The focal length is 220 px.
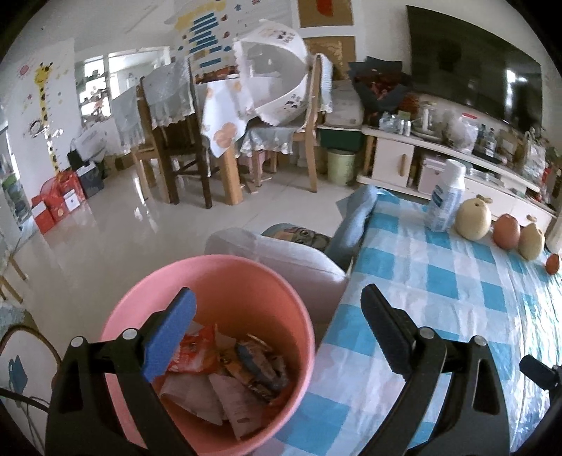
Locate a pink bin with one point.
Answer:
[218,337]

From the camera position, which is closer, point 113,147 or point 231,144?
point 231,144

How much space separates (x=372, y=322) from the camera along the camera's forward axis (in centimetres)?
9.3

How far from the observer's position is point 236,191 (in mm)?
1317

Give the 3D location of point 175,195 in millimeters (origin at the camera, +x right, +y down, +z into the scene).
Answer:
(-737, -239, 1425)

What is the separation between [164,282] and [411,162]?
55.36 inches

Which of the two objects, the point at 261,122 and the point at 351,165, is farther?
the point at 351,165

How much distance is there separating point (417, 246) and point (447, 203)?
0.324 ft

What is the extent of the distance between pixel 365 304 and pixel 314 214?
3.708 feet

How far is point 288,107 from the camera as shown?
3.516ft

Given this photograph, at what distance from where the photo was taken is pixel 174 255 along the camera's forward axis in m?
1.020

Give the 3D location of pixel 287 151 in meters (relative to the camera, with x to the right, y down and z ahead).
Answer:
(0.062, -0.480, 1.272)

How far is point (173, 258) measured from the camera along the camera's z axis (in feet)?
3.302

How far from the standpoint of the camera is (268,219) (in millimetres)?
1209

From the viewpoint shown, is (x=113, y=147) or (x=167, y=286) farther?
(x=113, y=147)

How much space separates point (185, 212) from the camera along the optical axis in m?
1.354

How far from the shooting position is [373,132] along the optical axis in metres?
1.120

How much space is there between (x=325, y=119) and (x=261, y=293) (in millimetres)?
1433

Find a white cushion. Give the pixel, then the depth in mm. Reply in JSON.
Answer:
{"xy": [281, 253], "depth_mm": 297}
